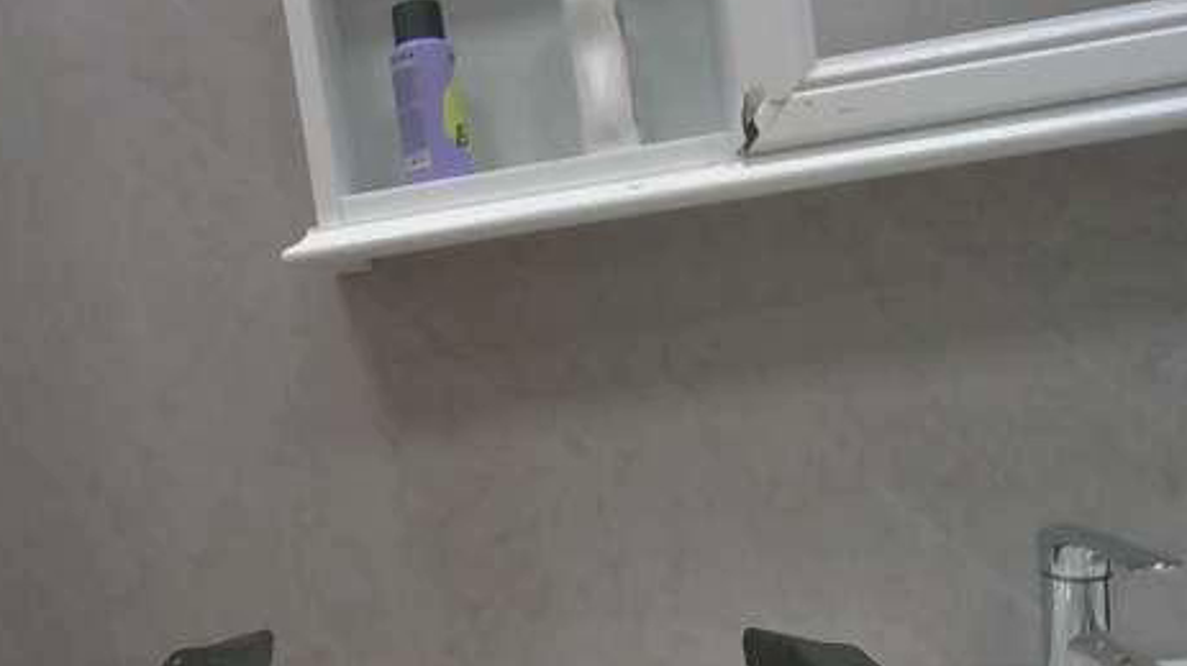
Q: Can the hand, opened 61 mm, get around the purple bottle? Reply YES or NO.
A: YES
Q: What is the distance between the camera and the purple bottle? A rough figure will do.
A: 656 mm
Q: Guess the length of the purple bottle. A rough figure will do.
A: 114 mm
